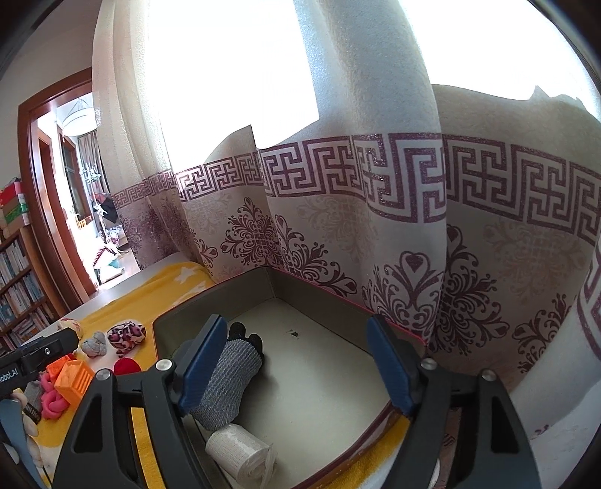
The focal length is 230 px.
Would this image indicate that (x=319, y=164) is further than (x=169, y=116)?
No

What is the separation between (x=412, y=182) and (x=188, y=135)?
327 mm

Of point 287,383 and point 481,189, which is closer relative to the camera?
point 481,189

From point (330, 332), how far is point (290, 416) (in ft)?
0.354

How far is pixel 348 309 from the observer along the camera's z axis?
0.690 feet

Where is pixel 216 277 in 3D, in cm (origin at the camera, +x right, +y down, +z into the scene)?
(-14.0, 3.6, 39.2)

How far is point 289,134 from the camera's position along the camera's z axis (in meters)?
0.180

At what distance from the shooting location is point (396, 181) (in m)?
0.111

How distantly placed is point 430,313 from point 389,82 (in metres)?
0.147

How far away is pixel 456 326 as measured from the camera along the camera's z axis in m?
0.172

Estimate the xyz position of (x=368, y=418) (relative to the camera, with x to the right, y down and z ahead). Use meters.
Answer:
(0.059, 0.131, 0.148)

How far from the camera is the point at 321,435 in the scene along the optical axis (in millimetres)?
144

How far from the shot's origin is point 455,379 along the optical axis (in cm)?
6.2

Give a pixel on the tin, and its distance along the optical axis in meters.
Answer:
(311, 297), 0.253 meters

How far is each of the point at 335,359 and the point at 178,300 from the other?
12.17 inches

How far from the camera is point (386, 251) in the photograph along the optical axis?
0.145 meters

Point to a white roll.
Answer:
(236,451)

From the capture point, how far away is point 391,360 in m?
0.080

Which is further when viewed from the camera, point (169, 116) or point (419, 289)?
point (169, 116)
